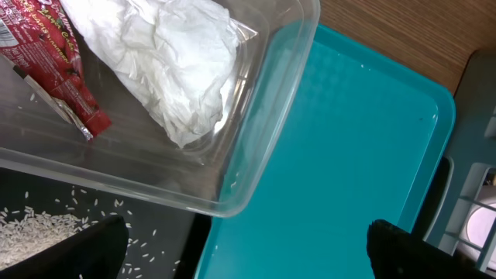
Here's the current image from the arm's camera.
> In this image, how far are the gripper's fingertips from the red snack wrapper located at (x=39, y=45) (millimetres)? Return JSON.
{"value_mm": 217}
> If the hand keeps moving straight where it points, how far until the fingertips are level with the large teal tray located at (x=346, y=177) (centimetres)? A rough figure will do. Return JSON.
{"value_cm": 22}
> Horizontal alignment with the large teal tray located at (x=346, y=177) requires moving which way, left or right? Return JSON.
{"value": "right"}
